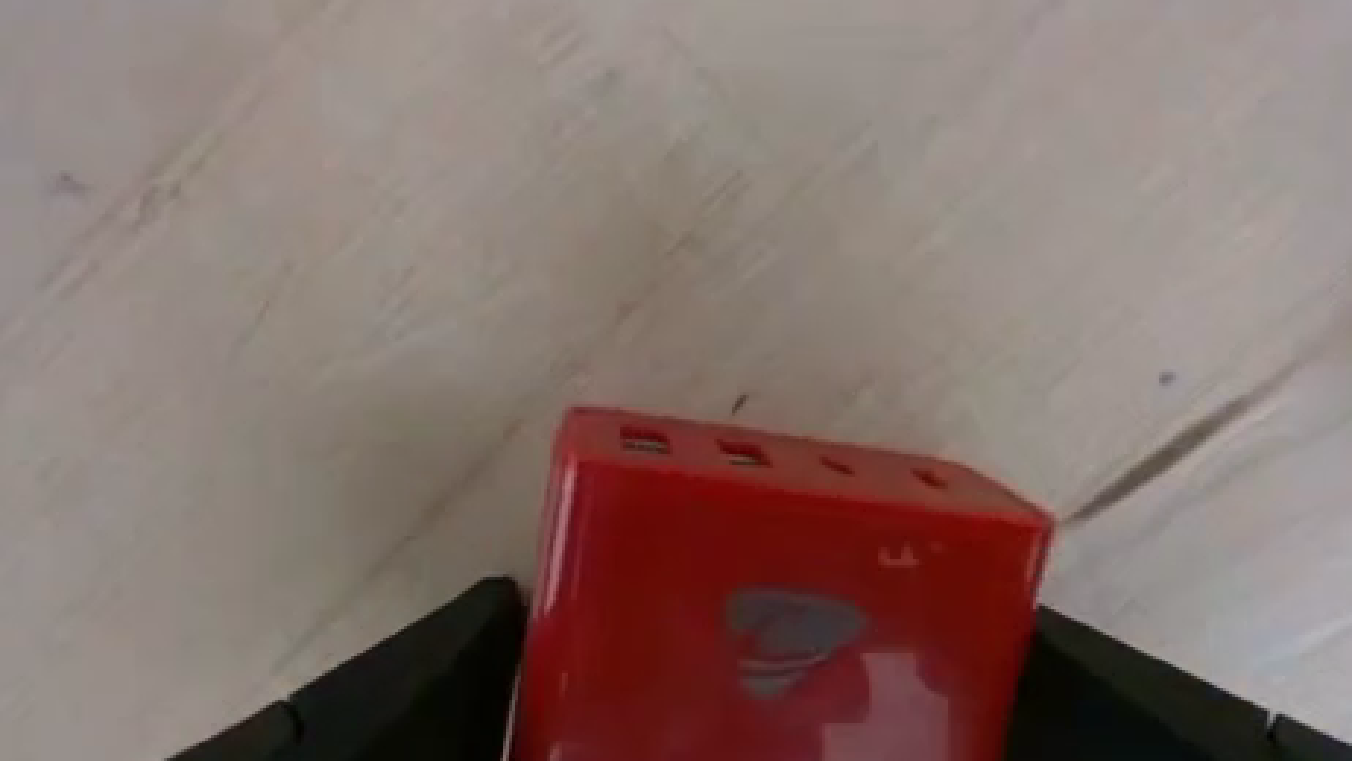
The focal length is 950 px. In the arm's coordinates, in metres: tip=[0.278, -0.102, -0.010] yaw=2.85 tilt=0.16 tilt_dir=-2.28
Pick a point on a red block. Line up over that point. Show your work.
Red block: at (765, 703)
Spot straight below the gripper: (740, 628)
Gap right in the image ≈ -0.002 m
Gap up in the image ≈ 0.003 m
Image right, in the arm's axes = (cos(yaw), sin(yaw)) = (cos(2.85), sin(2.85)) = (-0.958, 0.287)
Image up, in the arm's axes = (-sin(yaw), cos(yaw)) = (-0.287, -0.958)
Move = gap right × image right + gap up × image up = -0.002 × (-0.958, 0.287) + 0.003 × (-0.287, -0.958) = (0.001, -0.003) m
Target = tip + move = (0.278, -0.102) + (0.001, -0.003) = (0.279, -0.105) m
Distance to move = √(0.001² + (-0.003)²) = 0.003 m
Lined up already (within 0.02 m)? 0.003 < 0.02, so yes
